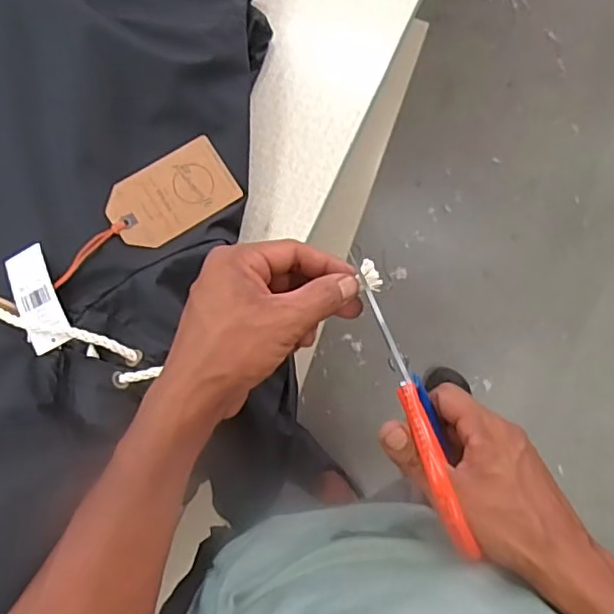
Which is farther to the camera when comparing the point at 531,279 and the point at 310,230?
the point at 531,279

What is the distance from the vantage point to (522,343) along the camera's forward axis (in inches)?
49.58

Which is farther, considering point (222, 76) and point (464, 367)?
point (464, 367)

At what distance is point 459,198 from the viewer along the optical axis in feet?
4.247

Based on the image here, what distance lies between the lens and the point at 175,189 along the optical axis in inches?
18.12

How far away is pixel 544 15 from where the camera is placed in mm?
1315

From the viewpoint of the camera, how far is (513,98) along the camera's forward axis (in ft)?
4.304

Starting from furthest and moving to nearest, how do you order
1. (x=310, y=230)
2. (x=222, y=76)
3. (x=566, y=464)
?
(x=566, y=464) > (x=310, y=230) > (x=222, y=76)

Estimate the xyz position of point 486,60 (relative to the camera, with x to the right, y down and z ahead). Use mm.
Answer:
(402, -553, 1313)

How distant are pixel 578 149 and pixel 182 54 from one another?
1.102 m

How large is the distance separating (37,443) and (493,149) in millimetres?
1162

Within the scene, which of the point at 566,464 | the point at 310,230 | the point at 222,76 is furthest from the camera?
the point at 566,464

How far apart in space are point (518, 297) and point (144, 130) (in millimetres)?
1019

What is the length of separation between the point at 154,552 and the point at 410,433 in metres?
0.153

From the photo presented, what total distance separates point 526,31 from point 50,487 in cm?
135.1

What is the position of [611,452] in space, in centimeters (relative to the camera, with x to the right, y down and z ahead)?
(63.7, 30.4, 121.5)

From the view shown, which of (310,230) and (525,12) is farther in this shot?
(525,12)

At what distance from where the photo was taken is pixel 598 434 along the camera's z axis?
4.007 ft

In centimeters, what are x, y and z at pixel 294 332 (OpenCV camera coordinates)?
(-0.7, 1.4, 32.2)

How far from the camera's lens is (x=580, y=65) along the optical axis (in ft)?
4.267

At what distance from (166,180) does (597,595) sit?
1.300 ft

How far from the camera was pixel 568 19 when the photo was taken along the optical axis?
131.1cm

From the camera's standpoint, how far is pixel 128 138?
453 mm
